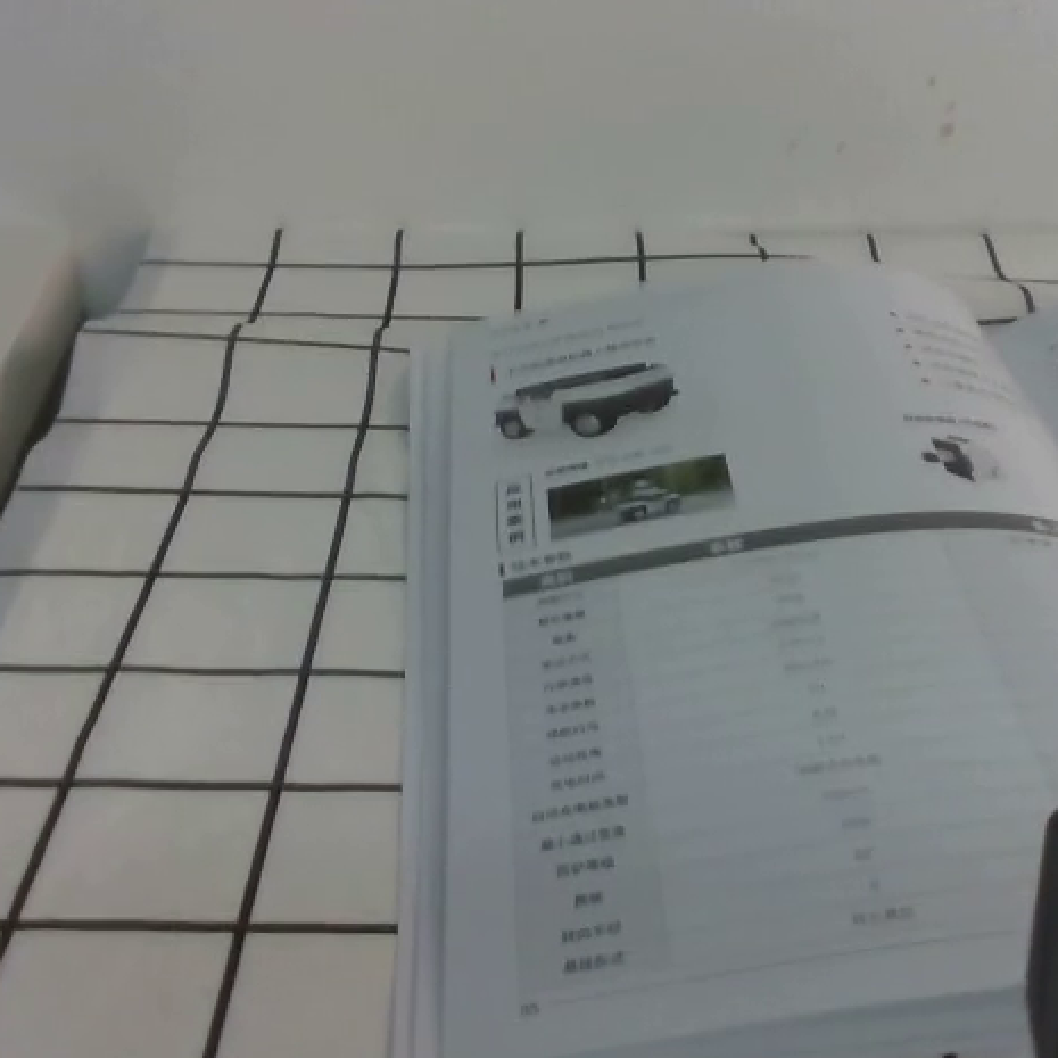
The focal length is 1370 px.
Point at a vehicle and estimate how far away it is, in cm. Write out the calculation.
Position in the image: (588, 403)
Edges: (496, 420), (675, 389)
Size in the image = sqrt((675 - 496)**2 + (420 - 389)**2) = 182 px
Physical size ~ 5.8 cm
Depth = focal length * physical size / size in the image = 1370 * 5.8 / 182 = 43.7 cm
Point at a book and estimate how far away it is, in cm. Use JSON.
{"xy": [811, 576], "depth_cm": 35.0}
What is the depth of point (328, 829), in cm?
31.5
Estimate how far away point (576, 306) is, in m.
0.482
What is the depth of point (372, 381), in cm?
46.4
